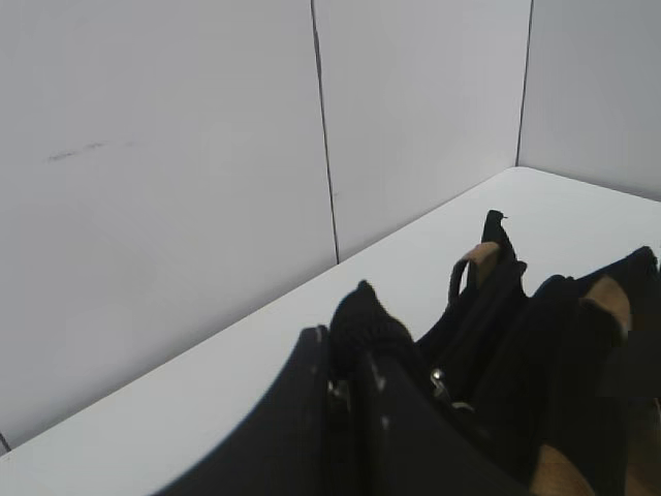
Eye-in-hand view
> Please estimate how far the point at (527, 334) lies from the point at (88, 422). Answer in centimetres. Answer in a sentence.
The real-world distance between the point at (527, 334) and the point at (88, 422) is approximately 38.3 centimetres.
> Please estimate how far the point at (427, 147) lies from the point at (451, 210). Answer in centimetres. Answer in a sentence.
The real-world distance between the point at (427, 147) and the point at (451, 210) is approximately 10.4 centimetres.
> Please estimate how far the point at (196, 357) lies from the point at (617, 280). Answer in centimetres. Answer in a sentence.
The real-world distance between the point at (196, 357) and the point at (617, 280) is approximately 38.1 centimetres.
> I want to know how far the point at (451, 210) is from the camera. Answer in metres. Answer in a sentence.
The point at (451, 210) sits 0.743 metres from the camera.
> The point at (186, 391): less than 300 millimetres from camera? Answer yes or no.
no
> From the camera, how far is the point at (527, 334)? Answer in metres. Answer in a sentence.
From where the picture was taken, the point at (527, 334) is about 0.252 metres away.
